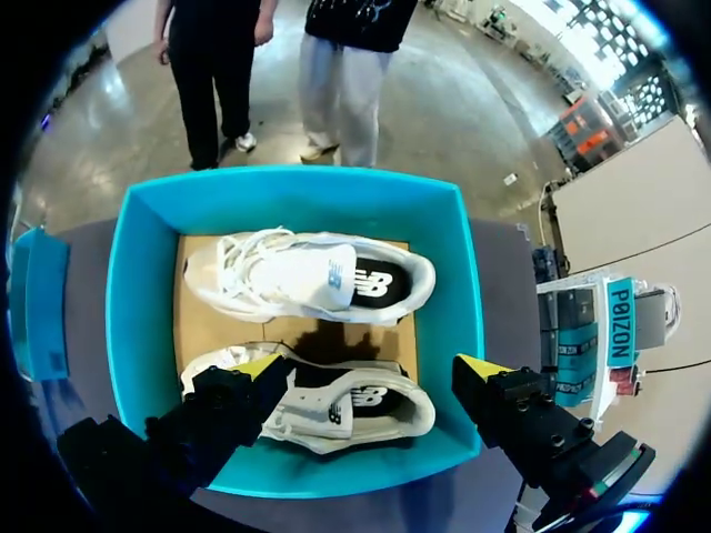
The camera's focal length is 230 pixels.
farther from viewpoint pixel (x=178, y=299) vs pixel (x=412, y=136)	pixel (x=412, y=136)
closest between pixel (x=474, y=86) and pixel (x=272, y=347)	pixel (x=272, y=347)
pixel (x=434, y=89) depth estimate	1.78 meters
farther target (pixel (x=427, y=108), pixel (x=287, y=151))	pixel (x=427, y=108)
